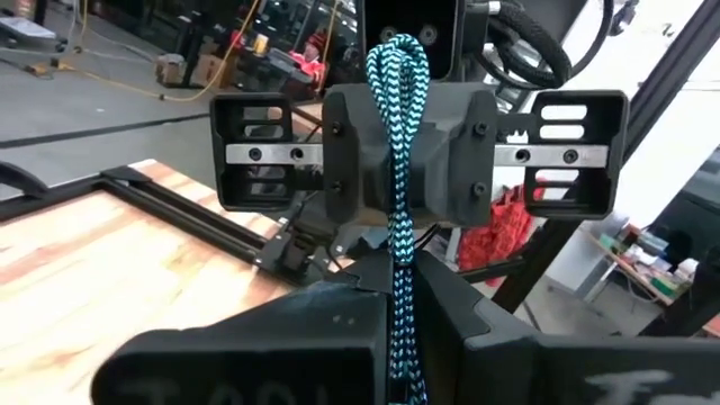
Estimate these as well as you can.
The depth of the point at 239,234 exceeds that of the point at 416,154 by 60.2cm.
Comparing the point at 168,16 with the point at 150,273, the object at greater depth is the point at 168,16.
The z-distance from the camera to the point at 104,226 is 57.0cm.
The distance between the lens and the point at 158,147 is 286.3cm.
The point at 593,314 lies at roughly 407.6cm from the camera.
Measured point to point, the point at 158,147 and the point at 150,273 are 273.1cm apart.
